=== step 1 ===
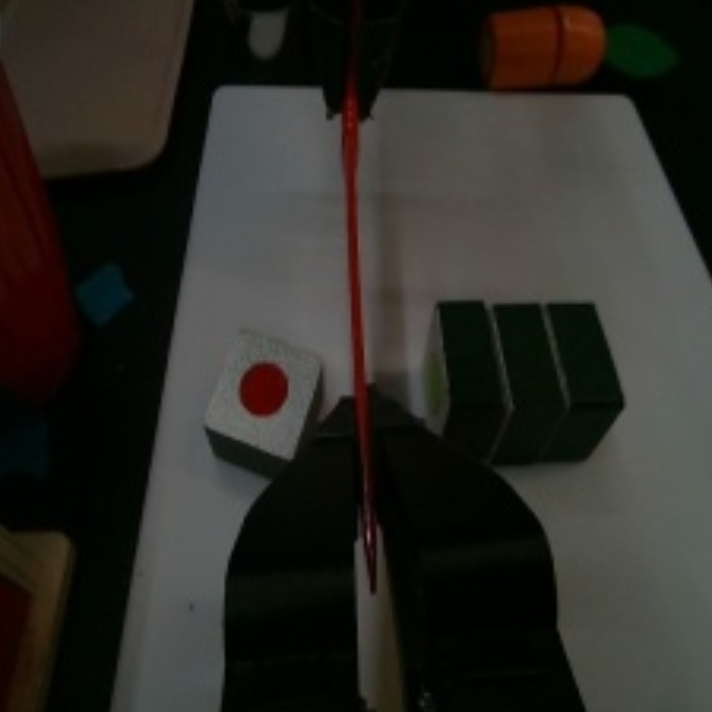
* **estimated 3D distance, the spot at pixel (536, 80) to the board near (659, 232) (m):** 0.11
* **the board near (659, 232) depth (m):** 0.26
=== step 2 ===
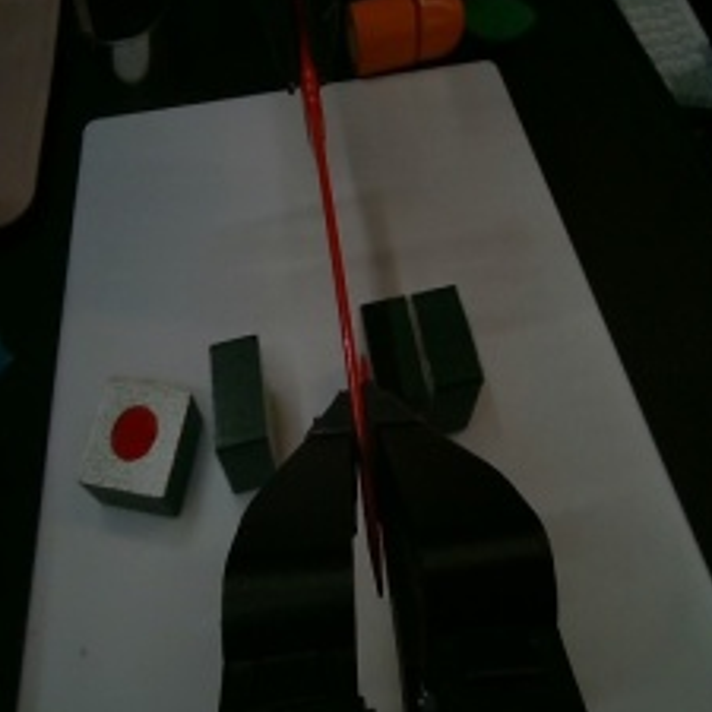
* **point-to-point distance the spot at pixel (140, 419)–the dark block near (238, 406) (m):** 0.04
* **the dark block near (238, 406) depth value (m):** 0.19
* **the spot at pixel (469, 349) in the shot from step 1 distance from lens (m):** 0.18
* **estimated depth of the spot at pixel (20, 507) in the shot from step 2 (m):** 0.21
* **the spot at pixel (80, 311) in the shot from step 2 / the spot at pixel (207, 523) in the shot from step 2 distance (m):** 0.11
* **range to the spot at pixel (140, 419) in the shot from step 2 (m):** 0.20
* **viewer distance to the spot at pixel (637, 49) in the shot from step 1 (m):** 0.34
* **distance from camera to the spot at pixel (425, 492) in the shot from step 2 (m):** 0.09
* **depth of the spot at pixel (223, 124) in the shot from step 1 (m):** 0.29
